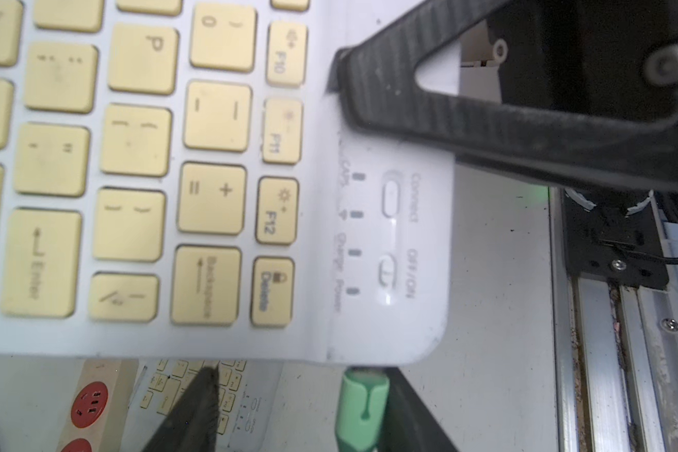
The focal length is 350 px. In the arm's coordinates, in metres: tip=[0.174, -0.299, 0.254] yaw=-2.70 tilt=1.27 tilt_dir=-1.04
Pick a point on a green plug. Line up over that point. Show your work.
Green plug: pixel (364, 399)
Going straight down, the gripper lands at: (299, 381)
Error right in the image ≈ 0.019 m
Error up in the image ≈ -0.009 m
Image right, in the arm's axes = (cos(yaw), sin(yaw)) = (cos(-2.70), sin(-2.70)) = (-0.904, -0.427)
Image up, in the arm's axes = (-sin(yaw), cos(yaw)) = (0.427, -0.904)
Move = error right × image right + error up × image up = 0.019 × (-0.904, -0.427) + (-0.009) × (0.427, -0.904) = (-0.021, 0.000) m
New position = tip + move = (0.174, -0.299) + (-0.021, 0.000) = (0.153, -0.299) m
Distance to move = √((-0.021)² + 0.000²) = 0.021 m
Lined up before moving (within 0.02 m)? 0.021 ≥ 0.02, so no
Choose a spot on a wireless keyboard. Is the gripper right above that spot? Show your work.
Wireless keyboard: pixel (66, 107)
Going straight down, the gripper lands at: (299, 381)
Error right in the image ≈ -0.030 m
Error up in the image ≈ 0.031 m
Image right, in the arm's axes = (cos(yaw), sin(yaw)) = (cos(-2.70), sin(-2.70)) = (-0.904, -0.427)
Image up, in the arm's axes = (-sin(yaw), cos(yaw)) = (0.427, -0.904)
Move = error right × image right + error up × image up = -0.030 × (-0.904, -0.427) + 0.031 × (0.427, -0.904) = (0.040, -0.015) m
New position = tip + move = (0.174, -0.299) + (0.040, -0.015) = (0.214, -0.314) m
Distance to move = √(0.040² + (-0.015)²) = 0.043 m
Lined up (within 0.02 m)? 0.043 ≥ 0.02, so no
